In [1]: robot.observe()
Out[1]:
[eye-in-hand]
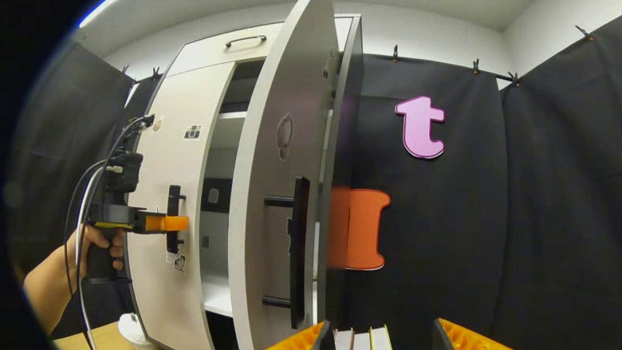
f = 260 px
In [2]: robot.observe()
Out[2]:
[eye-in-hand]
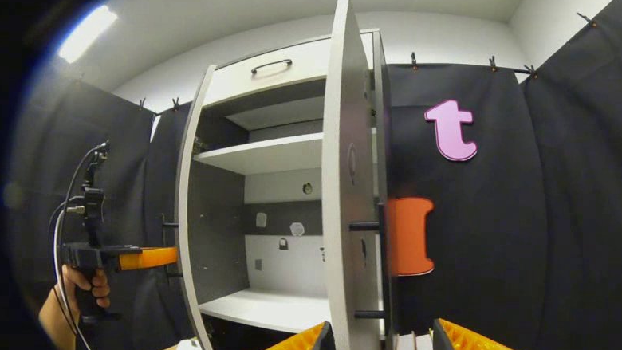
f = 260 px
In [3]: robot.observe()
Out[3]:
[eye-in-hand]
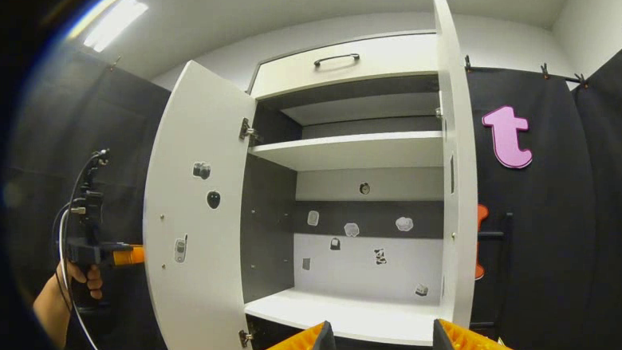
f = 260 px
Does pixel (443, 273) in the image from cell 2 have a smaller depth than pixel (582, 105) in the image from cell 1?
no
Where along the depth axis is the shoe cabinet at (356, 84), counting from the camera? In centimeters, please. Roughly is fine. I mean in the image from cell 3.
56 centimeters
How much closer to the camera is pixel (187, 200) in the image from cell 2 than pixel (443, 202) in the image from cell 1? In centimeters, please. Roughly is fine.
19 centimeters
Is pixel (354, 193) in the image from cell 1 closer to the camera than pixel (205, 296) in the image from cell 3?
no
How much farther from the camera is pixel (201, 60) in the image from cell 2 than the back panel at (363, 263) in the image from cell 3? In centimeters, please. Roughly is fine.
127 centimeters
